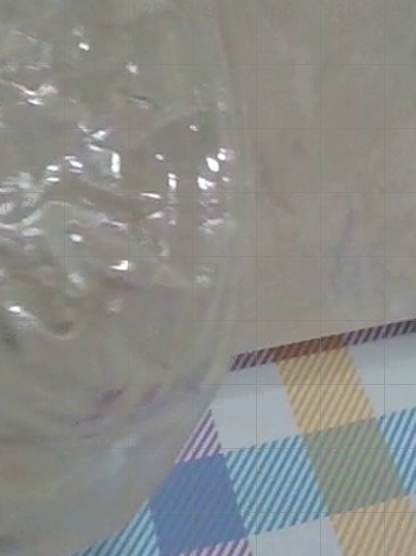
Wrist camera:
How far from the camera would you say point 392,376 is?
851 millimetres.
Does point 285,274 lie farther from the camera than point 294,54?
Yep.
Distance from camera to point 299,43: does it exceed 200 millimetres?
Yep.
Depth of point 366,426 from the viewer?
816 millimetres.
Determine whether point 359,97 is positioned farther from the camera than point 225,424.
Nope.
